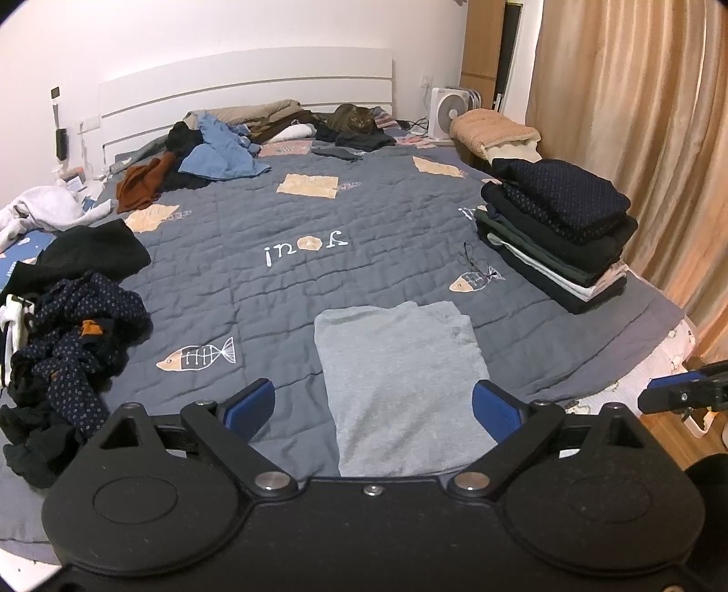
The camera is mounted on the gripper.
Input: From the viewpoint of this shot, is the point at (614,79) under 200cm away? Format: JSON
Output: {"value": true}
Input: Find the distance between the folded grey shirt at (401,378) and the camera. Answer in cm. Format: JSON
Output: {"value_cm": 44.7}
Input: Find the distance between the grey quilt at (282,292) and the camera. Answer in cm. Format: JSON
Output: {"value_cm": 63.6}
Input: Need the farther of the point at (551,477) and the point at (312,413) from the camera. Format: JSON
Output: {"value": "point at (312,413)"}
Input: If you measured from the camera, how much farther would the point at (563,307) be than the point at (356,523) (cm)? Format: JSON
Output: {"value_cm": 59.4}
Input: Taking depth into account, what's the distance between the point at (563,307) and the grey quilt at (282,292) (cm)? Format: JSON
Output: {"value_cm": 57.7}
